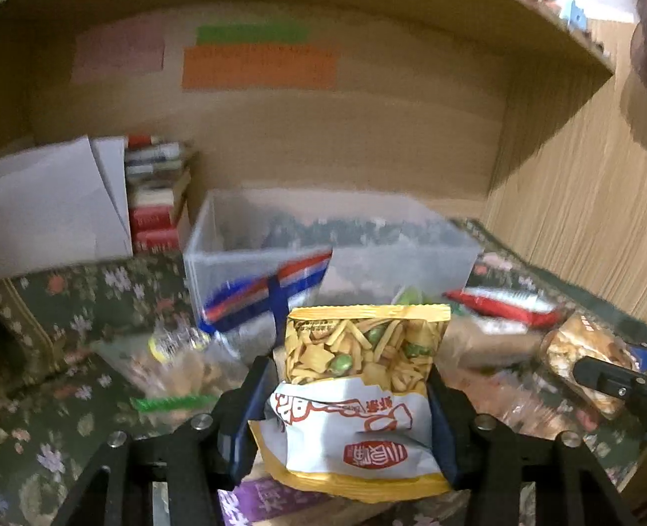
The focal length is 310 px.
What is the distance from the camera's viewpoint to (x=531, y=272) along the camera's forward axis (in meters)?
0.386

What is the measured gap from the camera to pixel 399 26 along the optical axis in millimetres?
334

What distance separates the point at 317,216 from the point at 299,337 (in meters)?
0.274

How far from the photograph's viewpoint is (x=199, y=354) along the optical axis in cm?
15.1

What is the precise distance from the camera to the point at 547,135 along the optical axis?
1.157ft

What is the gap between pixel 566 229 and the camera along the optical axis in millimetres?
345

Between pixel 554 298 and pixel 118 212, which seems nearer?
pixel 118 212

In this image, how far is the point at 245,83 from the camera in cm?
34.3

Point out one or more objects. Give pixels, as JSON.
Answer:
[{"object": "clear plastic bin", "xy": [335, 257]}]

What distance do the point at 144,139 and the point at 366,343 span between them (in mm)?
386

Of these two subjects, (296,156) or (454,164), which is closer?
(296,156)

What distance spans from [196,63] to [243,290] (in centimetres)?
33.9

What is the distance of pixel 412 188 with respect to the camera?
479 millimetres

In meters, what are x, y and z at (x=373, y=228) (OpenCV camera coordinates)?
(0.067, -0.047, 0.411)

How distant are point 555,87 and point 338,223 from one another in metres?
0.409

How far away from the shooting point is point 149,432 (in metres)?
0.140

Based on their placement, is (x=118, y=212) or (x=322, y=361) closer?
(x=322, y=361)

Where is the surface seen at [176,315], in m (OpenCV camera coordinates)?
(-0.132, 0.045, 0.250)
